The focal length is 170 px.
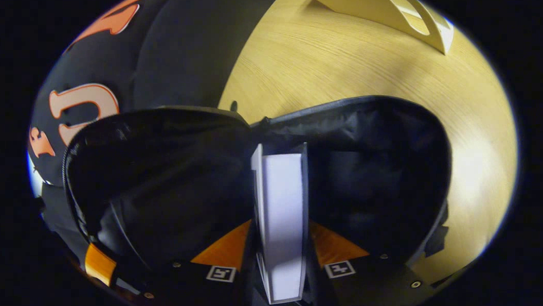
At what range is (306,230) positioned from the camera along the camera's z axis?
0.10 meters

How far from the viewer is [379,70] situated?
0.14 meters

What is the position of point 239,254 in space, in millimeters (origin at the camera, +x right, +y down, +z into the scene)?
(-19, 70, 83)

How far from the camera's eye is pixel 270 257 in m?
0.10

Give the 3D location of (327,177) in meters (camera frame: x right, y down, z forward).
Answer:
(0.066, 0.033, 0.187)

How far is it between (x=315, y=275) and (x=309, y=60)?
0.31 metres

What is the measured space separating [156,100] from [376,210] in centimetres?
60.4

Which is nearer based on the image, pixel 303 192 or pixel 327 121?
pixel 303 192

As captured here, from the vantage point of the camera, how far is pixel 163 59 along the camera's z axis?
1.024ft

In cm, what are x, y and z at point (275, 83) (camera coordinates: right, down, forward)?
(0.9, -16.1, 31.2)

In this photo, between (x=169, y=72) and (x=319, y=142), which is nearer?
(x=319, y=142)

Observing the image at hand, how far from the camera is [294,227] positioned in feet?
0.33

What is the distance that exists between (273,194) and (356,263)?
0.07m

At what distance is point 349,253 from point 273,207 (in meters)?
0.06

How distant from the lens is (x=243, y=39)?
1.328ft

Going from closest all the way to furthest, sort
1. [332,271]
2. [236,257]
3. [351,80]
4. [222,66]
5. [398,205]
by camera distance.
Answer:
[332,271]
[236,257]
[398,205]
[351,80]
[222,66]

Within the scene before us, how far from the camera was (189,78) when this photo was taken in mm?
427

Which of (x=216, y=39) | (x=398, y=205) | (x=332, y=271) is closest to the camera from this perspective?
(x=332, y=271)

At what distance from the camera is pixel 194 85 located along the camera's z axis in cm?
45.9

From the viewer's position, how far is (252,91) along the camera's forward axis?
15.34 inches

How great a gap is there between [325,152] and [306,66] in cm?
17.3

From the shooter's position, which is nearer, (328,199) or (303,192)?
(303,192)

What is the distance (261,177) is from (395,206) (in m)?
0.14
